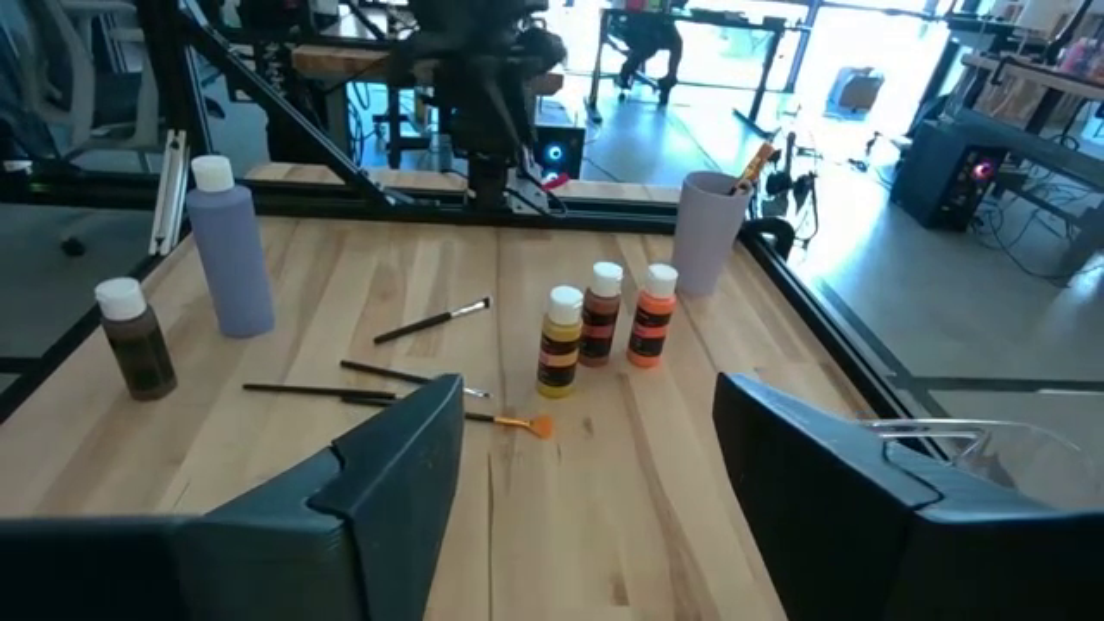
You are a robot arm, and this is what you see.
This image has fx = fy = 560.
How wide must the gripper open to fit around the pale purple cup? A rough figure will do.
0.07 m
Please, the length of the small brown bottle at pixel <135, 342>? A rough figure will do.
0.10 m
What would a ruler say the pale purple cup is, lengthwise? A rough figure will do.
0.14 m
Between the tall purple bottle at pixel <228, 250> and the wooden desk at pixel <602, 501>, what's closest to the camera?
The wooden desk
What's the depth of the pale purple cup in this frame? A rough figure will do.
0.62 m
